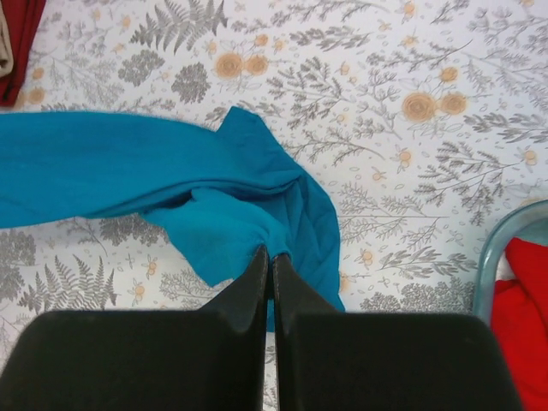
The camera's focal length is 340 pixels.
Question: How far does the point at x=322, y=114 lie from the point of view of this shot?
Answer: 438mm

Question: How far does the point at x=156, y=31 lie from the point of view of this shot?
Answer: 505mm

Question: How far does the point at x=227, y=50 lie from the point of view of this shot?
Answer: 478mm

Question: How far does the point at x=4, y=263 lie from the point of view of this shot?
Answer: 491mm

